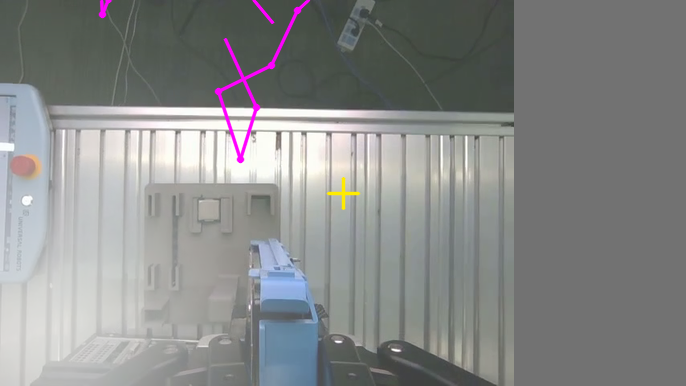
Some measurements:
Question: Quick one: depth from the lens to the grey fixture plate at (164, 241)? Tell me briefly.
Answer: Roughly 0.493 metres from the viewpoint.

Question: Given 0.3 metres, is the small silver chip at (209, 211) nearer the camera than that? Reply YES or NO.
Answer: NO.

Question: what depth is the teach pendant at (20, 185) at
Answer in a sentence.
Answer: The teach pendant at (20, 185) sits about 0.468 metres away.

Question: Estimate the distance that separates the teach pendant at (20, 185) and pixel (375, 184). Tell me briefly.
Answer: Around 0.543 metres.

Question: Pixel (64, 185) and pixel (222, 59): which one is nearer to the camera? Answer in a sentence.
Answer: The nearer one is pixel (64, 185).

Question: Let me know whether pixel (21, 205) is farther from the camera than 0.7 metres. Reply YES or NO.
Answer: NO.

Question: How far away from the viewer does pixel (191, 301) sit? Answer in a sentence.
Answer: It's 0.491 metres away.

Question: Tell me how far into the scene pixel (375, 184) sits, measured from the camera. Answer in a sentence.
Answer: It's about 0.509 metres away.

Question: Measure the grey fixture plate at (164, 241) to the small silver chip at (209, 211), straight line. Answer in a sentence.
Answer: They're about 0.085 metres apart.

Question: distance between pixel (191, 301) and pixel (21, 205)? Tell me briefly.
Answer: 0.291 metres

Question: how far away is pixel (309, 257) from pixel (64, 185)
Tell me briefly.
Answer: Approximately 0.406 metres.

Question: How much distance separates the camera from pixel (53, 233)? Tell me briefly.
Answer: Depth: 0.503 metres.

